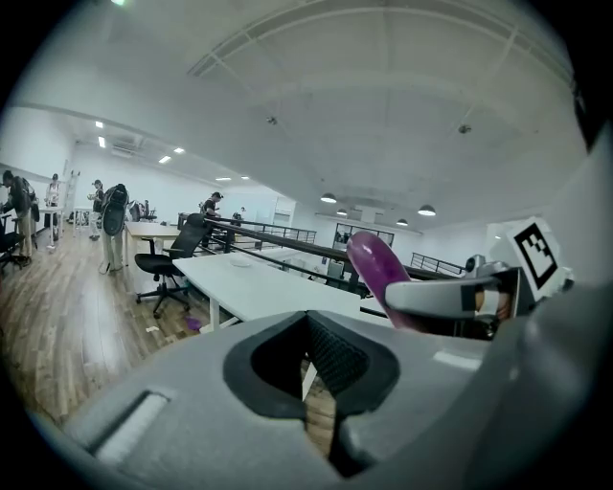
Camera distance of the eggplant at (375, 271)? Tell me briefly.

The eggplant at (375, 271) sits about 0.14 m away.

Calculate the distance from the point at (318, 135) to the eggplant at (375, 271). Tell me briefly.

About 3.82 m apart.

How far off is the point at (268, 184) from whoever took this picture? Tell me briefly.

Estimated at 4.20 m.

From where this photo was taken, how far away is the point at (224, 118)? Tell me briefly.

The camera is 2.08 m from the point at (224, 118).

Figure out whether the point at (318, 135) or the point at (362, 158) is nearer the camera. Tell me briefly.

The point at (318, 135) is closer to the camera.

